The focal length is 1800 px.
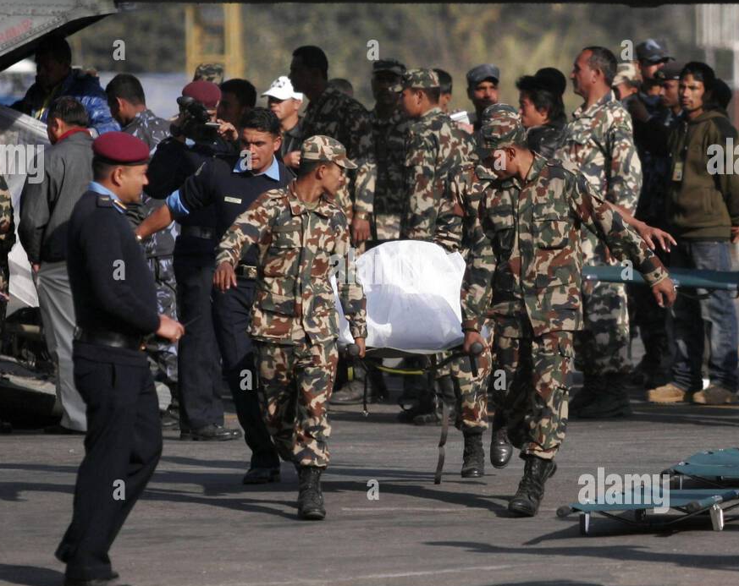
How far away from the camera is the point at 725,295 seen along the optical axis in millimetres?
13775

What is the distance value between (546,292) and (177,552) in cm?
242

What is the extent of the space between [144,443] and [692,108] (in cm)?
708

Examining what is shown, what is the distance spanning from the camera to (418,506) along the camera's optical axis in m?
10.0

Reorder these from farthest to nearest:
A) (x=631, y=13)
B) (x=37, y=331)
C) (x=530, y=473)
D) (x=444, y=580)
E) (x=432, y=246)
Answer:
(x=631, y=13)
(x=37, y=331)
(x=432, y=246)
(x=530, y=473)
(x=444, y=580)

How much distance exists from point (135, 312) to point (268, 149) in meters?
3.55

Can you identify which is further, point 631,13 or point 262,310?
point 631,13

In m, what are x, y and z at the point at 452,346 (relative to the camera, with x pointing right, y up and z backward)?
(0.51, -0.33, -11.03)

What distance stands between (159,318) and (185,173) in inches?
185

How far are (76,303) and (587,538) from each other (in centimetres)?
280

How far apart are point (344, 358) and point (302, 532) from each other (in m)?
5.27

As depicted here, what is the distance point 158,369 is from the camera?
45.4 feet

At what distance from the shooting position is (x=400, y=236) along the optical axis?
1401 centimetres

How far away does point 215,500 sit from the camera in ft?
34.2

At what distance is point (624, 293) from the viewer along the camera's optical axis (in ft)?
44.3

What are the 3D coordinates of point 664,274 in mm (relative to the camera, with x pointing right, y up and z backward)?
(1591, 100, -9669)

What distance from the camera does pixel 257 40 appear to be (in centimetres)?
4707

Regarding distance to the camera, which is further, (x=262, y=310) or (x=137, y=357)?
(x=262, y=310)

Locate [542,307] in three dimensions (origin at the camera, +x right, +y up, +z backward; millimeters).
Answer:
(920, -77, -9568)

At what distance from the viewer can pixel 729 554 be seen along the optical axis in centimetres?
827

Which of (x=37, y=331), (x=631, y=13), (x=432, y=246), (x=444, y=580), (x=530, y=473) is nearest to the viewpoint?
(x=444, y=580)

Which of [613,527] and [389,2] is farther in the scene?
[389,2]

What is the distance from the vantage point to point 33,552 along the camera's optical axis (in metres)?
8.90
